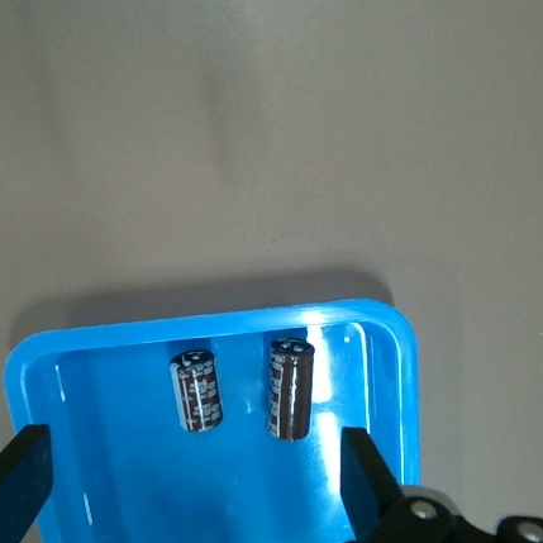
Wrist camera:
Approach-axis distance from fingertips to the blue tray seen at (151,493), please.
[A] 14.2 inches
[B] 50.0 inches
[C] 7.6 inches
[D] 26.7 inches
[C] 7.6 inches
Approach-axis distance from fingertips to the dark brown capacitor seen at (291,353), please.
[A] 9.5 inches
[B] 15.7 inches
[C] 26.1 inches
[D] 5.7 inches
[D] 5.7 inches
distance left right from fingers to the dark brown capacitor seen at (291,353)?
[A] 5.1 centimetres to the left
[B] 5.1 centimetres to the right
[B] 5.1 centimetres to the right
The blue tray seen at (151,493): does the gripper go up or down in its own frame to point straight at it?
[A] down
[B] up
[A] down
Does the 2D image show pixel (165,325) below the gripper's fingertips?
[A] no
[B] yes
[A] no
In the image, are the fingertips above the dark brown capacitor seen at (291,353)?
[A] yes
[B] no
[B] no
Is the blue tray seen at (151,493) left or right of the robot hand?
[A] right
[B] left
[B] left
